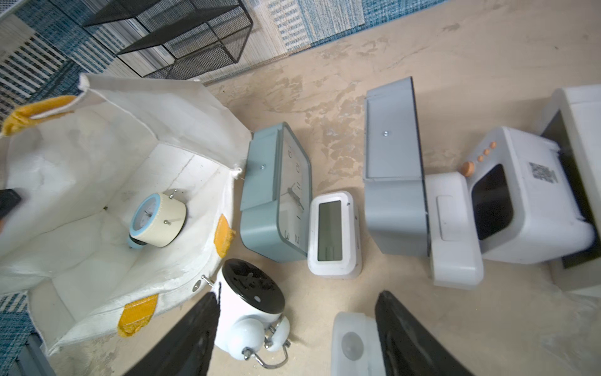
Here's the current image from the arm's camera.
Input: Of the bag at <81, 183> and the small round alarm clock at <157, 219>, which is a longer way from the camera?
Output: The small round alarm clock is more distant.
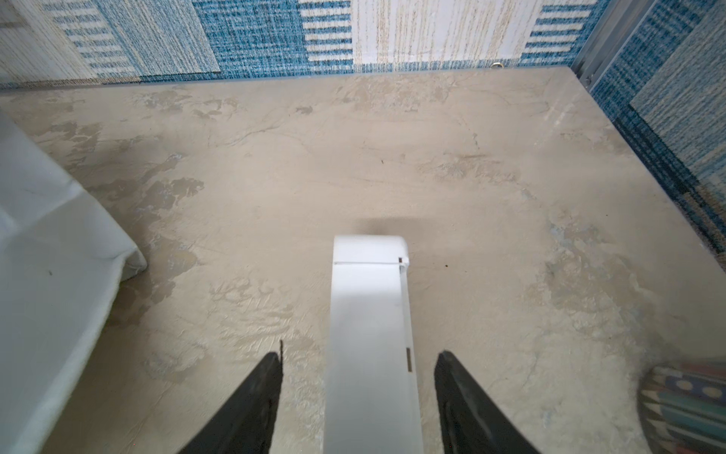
Input: Of the white box-shaped alarm clock at <369, 314> and the point at <580, 250>, which is a longer way from the camera?
Output: The point at <580, 250> is more distant.
